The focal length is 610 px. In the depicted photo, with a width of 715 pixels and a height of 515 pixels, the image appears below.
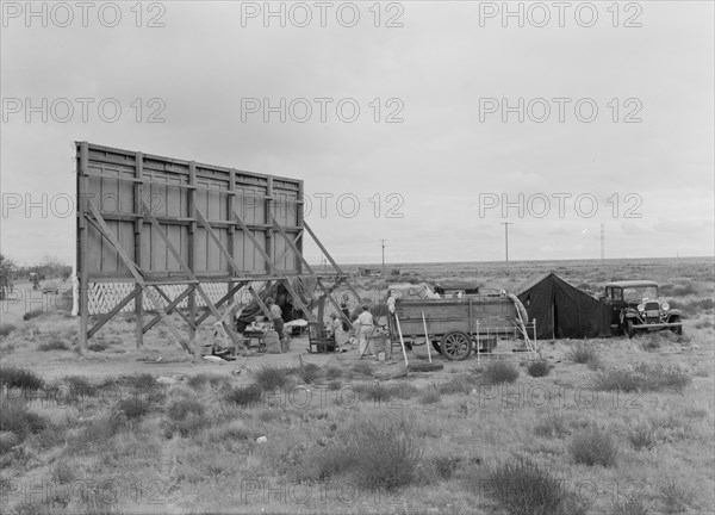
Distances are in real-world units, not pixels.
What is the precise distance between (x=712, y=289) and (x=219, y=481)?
44.5 meters

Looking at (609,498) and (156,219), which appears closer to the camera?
(609,498)

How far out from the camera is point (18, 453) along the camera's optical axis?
8461 mm

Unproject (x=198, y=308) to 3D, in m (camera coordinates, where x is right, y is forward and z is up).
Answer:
(-7.99, 30.84, -2.54)

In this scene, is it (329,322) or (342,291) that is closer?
(329,322)

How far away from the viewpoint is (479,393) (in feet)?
39.9

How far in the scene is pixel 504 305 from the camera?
17.5 m

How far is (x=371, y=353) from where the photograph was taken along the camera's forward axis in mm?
18125

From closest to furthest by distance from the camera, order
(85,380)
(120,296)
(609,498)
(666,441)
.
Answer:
(609,498), (666,441), (85,380), (120,296)

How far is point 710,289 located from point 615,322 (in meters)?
26.0

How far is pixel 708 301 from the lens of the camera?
105 feet

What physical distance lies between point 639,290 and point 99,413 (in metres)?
19.5

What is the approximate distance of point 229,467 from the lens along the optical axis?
7.82 metres

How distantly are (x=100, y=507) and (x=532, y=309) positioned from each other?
1771cm

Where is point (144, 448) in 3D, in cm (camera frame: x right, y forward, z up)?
(-295, 852, -265)

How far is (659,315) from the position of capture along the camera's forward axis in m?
21.5

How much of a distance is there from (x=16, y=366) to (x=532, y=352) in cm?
1337

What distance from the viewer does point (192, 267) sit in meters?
20.2

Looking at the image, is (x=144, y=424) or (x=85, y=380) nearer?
(x=144, y=424)

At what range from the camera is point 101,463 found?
315 inches

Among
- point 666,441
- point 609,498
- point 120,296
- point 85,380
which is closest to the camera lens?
point 609,498

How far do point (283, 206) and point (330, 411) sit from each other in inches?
593

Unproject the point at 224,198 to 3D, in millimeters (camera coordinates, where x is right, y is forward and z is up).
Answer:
(-4707, 21766, 2090)
